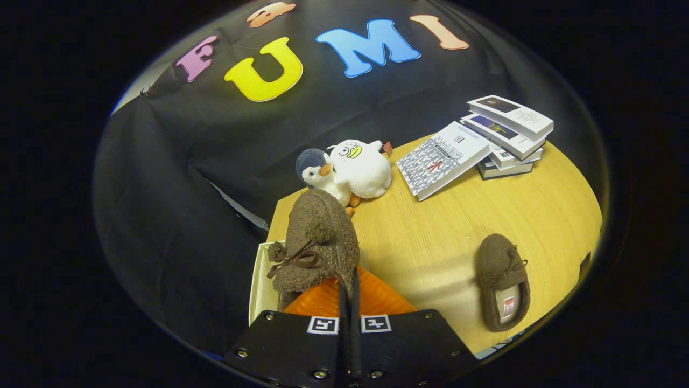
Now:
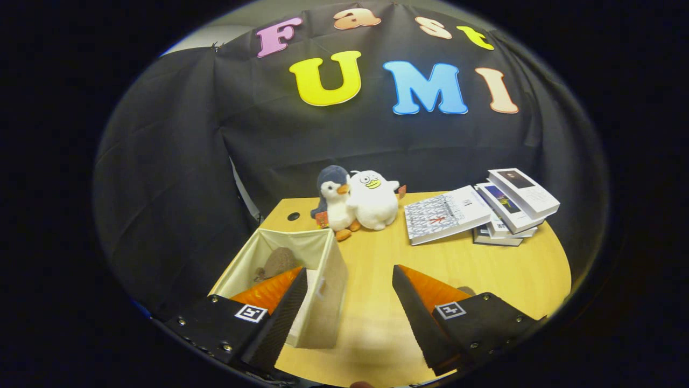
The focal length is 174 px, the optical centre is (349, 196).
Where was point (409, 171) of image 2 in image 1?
[389, 125]
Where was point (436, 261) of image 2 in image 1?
[452, 211]
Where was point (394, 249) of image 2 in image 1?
[403, 211]
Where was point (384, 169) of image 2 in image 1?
[361, 133]
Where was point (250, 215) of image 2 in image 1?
[258, 228]
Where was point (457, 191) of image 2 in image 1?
[444, 130]
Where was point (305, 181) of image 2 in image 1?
[291, 175]
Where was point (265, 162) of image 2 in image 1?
[245, 172]
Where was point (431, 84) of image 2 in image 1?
[372, 41]
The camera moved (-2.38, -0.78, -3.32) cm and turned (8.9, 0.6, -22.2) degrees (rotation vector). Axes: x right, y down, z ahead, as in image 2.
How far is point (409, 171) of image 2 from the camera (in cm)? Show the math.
In image 1: (389, 125)
Lens distortion: too large to triangulate
Depth by eye ≈ 70.6 cm
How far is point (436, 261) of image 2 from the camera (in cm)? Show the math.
In image 1: (452, 211)
Lens distortion: too large to triangulate
Depth by eye ≈ 36.8 cm
